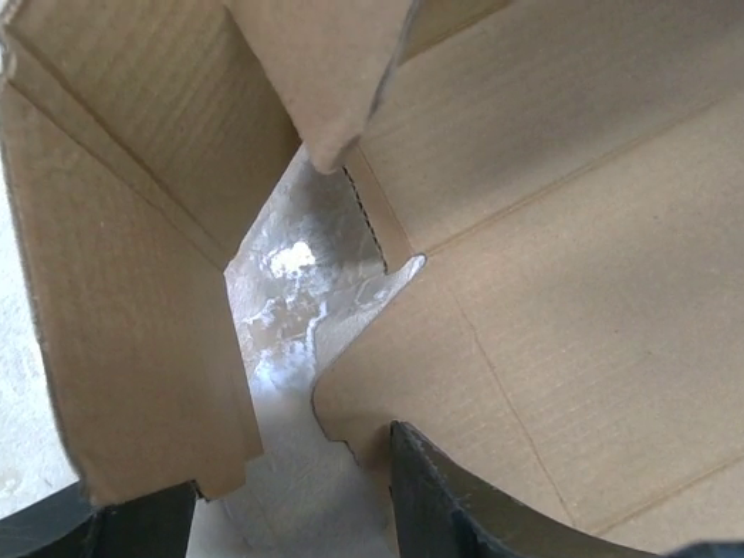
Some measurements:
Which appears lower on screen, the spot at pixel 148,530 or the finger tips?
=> In the picture, the spot at pixel 148,530 appears lower than the finger tips.
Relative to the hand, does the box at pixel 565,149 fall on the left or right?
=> The answer is right.
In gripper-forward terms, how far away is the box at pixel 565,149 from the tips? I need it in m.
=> 0.062 m forward.
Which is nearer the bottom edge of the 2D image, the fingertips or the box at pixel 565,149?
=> The fingertips are nearer the bottom of the 2D image than the box at pixel 565,149.
